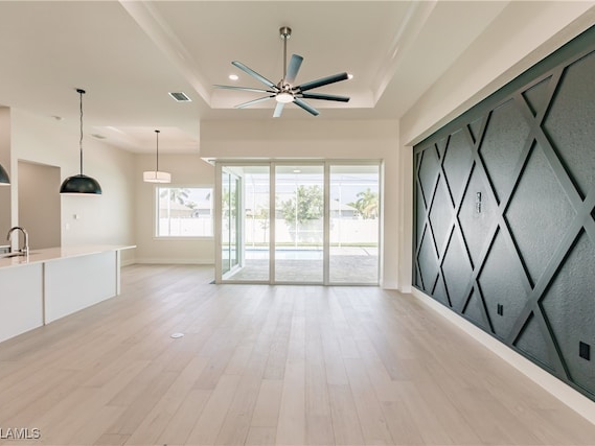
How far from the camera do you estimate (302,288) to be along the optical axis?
18.3 feet

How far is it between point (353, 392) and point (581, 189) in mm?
2224

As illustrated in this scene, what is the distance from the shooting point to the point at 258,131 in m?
5.62

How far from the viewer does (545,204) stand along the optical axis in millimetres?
2350

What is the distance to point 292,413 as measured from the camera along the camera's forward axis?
6.81 feet

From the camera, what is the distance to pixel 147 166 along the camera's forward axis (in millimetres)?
8580

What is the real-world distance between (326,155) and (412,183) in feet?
5.47

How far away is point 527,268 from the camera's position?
2538mm

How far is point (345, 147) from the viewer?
5.61 metres

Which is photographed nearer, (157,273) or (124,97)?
(124,97)

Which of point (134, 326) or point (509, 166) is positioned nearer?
point (509, 166)

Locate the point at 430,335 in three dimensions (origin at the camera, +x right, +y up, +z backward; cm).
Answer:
(155, -132, -342)

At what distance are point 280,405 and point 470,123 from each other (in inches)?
141

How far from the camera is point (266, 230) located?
614 cm

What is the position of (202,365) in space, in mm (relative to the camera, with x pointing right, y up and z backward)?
(-878, -1315, -2749)

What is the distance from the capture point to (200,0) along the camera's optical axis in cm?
280

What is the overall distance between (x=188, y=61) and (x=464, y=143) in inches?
143

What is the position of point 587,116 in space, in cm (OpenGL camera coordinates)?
(203, 75, -203)

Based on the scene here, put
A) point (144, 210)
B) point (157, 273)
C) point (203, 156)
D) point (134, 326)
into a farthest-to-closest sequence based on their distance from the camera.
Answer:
point (144, 210)
point (157, 273)
point (203, 156)
point (134, 326)

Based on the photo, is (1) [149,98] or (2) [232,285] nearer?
(1) [149,98]

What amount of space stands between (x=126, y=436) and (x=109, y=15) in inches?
133

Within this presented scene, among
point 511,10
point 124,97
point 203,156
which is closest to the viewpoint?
point 511,10

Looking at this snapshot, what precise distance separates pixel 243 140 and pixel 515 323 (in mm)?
4919
